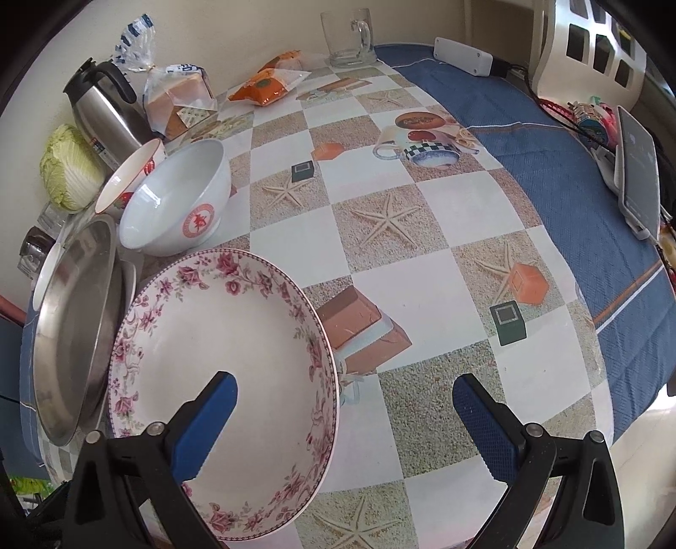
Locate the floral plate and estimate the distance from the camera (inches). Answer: [246, 324], 6.0 inches
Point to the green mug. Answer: This photo doesn't show any green mug.
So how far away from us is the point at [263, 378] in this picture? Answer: 5.4 inches
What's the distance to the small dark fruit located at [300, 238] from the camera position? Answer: This photo doesn't show any small dark fruit.
